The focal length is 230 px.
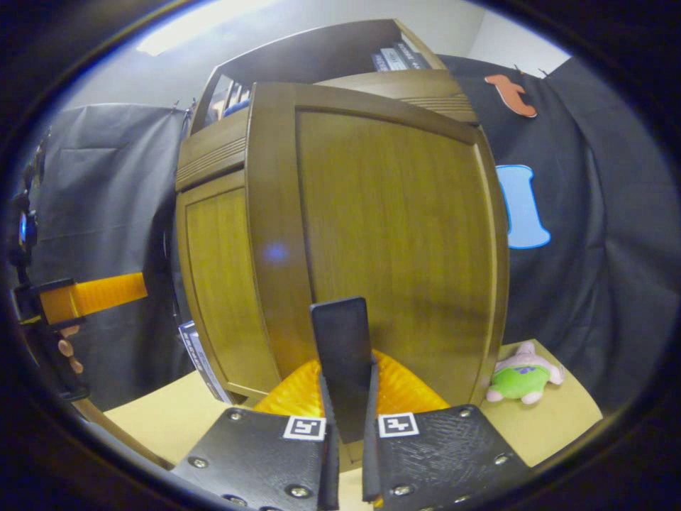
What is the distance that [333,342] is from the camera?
11.9cm

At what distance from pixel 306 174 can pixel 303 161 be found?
1.2 centimetres

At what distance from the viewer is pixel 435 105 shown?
0.228m

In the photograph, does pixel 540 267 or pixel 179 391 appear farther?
pixel 540 267

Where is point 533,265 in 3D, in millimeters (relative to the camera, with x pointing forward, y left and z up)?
(537, -616, -30)

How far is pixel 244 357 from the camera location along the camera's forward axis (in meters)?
0.366

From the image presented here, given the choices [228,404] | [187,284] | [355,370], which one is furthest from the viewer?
[228,404]

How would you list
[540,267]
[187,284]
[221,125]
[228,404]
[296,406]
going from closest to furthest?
1. [296,406]
2. [221,125]
3. [187,284]
4. [228,404]
5. [540,267]

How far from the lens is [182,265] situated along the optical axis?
1.216ft

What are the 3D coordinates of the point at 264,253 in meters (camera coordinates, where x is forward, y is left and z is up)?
(0.144, 0.050, 0.002)

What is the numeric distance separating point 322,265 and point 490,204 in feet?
0.716

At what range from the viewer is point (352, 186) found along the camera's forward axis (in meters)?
0.165

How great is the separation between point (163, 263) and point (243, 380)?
610 millimetres

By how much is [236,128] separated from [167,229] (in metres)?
0.614

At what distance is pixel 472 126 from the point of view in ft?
0.707

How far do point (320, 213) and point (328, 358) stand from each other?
0.108m

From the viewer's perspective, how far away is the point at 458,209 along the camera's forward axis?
20.7 cm

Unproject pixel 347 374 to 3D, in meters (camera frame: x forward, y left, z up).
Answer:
(0.118, -0.003, -0.079)

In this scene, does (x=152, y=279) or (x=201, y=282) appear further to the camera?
(x=152, y=279)

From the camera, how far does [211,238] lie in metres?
0.348

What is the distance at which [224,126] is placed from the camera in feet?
1.054

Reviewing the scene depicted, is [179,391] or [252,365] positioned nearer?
[252,365]

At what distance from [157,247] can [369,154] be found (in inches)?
33.00
